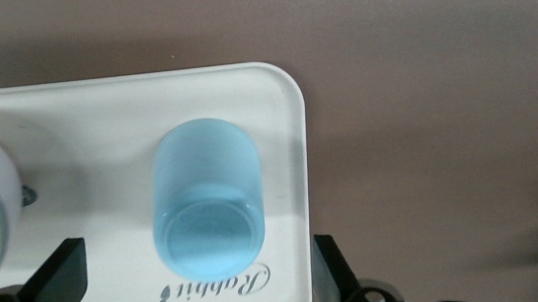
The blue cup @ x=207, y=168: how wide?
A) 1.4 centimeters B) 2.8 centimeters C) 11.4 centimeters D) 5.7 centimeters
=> D) 5.7 centimeters
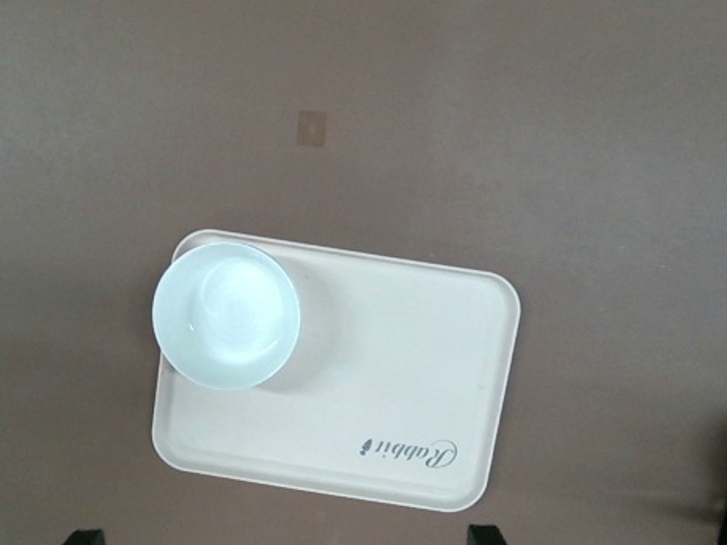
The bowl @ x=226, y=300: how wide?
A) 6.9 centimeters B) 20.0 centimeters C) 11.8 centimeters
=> C) 11.8 centimeters
